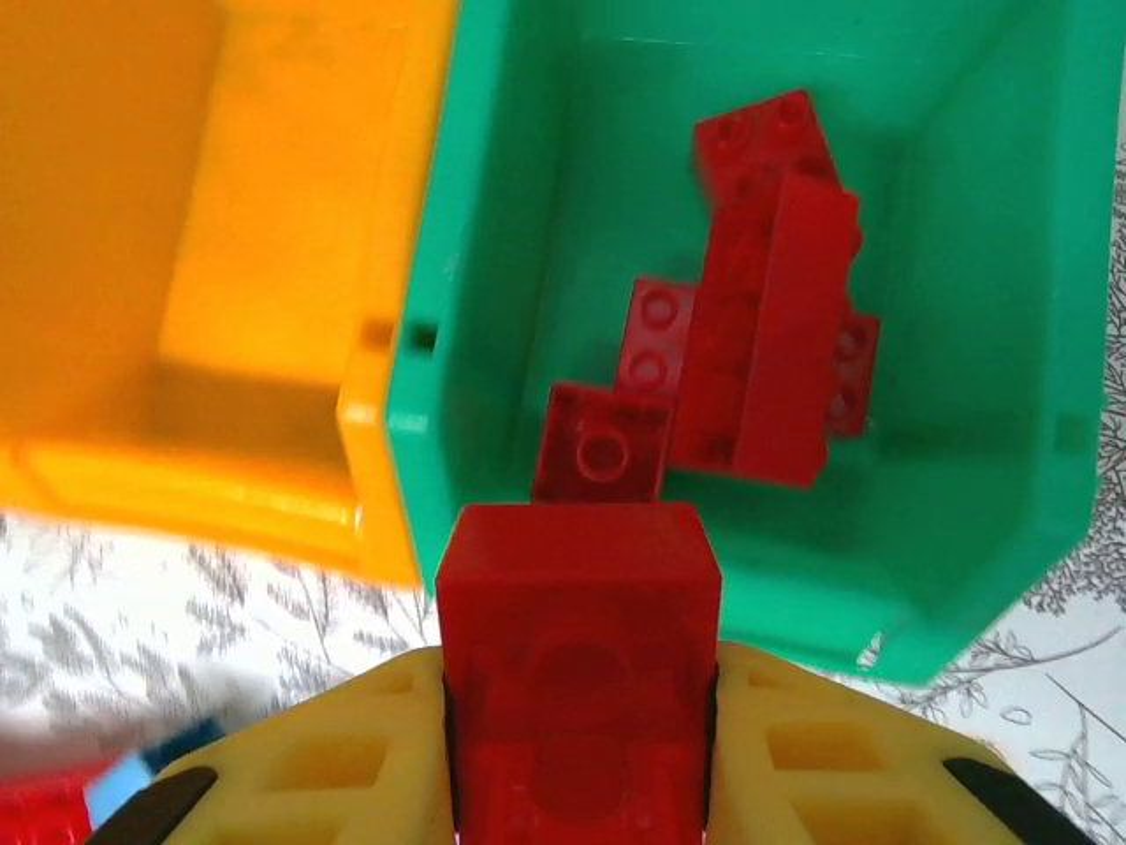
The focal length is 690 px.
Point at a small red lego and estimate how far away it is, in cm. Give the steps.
Location: (658, 321)
Endpoints: (644, 391), (665, 283)
Size in the image = sqrt((665 - 644)**2 + (391 - 283)**2) = 110 px
Physical size ~ 2.9 cm
Depth = focal length * physical size / size in the image = 690 * 2.9 / 110 = 18.2 cm
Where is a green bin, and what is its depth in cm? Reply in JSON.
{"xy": [968, 113], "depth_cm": 15.4}
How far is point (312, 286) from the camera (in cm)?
21.4
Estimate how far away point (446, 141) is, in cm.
12.9
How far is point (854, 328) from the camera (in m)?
0.17
